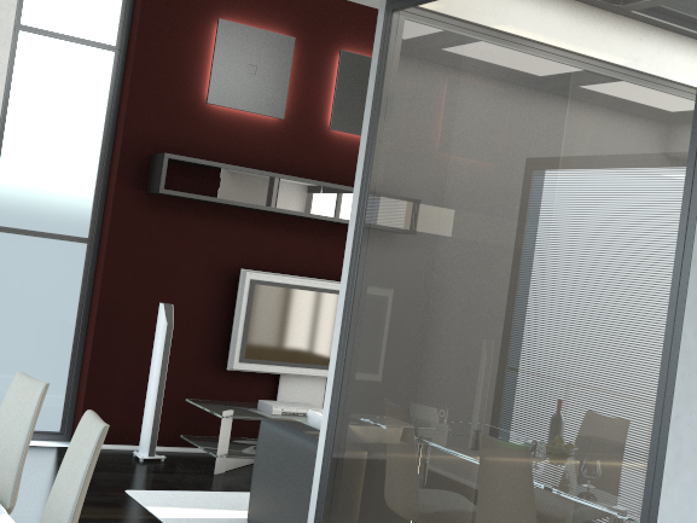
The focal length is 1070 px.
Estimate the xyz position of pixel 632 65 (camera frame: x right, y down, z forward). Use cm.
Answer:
(80, -55, 299)

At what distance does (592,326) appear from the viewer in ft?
9.83

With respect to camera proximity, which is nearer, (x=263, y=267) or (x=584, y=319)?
(x=584, y=319)

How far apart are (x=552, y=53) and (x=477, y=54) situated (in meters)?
0.40

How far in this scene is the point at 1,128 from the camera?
7.91 meters

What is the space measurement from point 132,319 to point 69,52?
2.08 metres

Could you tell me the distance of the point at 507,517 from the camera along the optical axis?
10.5 ft

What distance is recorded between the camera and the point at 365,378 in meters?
4.03

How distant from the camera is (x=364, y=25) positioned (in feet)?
29.8

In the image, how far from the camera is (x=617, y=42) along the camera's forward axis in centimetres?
305

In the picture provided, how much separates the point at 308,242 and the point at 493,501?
5.80 meters

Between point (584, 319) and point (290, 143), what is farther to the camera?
point (290, 143)

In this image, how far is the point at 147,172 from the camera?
27.1 feet

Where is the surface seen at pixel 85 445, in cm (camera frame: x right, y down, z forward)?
(-91, 64, 373)

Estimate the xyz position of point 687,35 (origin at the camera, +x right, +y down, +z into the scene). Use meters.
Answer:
(0.90, -0.60, 2.82)

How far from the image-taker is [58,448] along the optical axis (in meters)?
7.97

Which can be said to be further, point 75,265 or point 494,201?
point 75,265

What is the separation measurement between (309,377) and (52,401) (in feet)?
6.81

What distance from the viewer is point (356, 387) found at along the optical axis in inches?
160

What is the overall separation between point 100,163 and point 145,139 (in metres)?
0.40

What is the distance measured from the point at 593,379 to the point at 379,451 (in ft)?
3.71

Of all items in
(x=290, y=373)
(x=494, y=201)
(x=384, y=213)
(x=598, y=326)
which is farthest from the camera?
(x=290, y=373)

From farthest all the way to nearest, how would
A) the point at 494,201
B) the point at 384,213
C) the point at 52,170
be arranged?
the point at 52,170 > the point at 384,213 > the point at 494,201
